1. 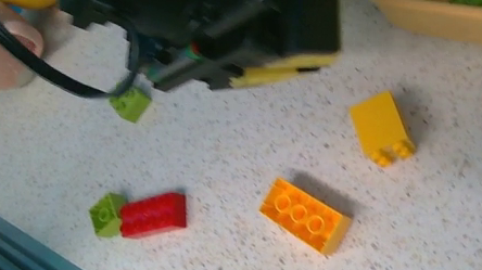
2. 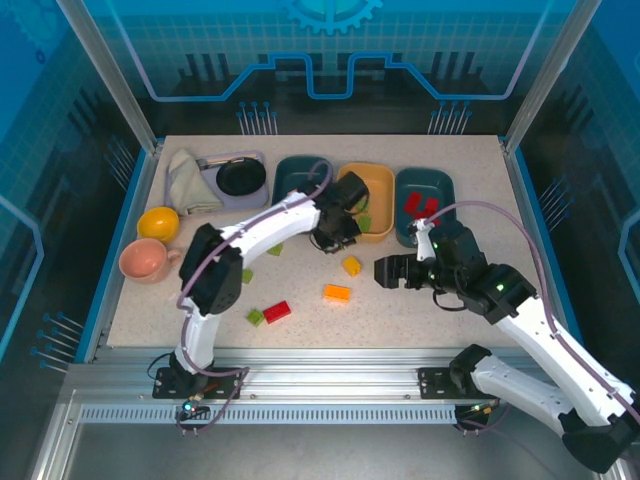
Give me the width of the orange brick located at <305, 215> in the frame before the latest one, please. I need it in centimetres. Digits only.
3.1
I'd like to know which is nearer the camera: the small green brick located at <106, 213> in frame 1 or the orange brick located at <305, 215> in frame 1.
orange brick
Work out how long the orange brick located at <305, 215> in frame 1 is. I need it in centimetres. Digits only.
6.7
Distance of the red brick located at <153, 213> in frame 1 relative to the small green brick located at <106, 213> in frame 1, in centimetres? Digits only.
6.1
